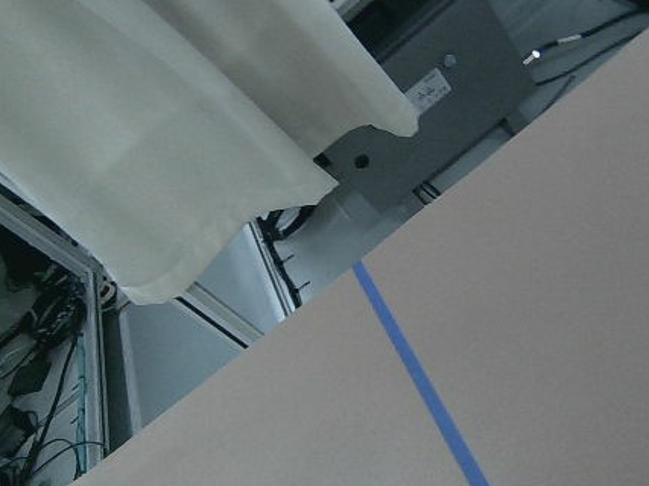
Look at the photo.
- Would you say the surface at (441, 49) is behind the surface at (593, 369), depth-wise, from the camera's view?
(A) Yes (B) No
- (A)
- If you stretched a string from the surface at (441, 49) straight to the surface at (593, 369), how long would it be?
(A) 2047mm (B) 1094mm
- (B)
- Please give distance of the surface at (219, 145) from the surface at (274, 160).
(A) 171mm (B) 88mm (C) 335mm
- (B)
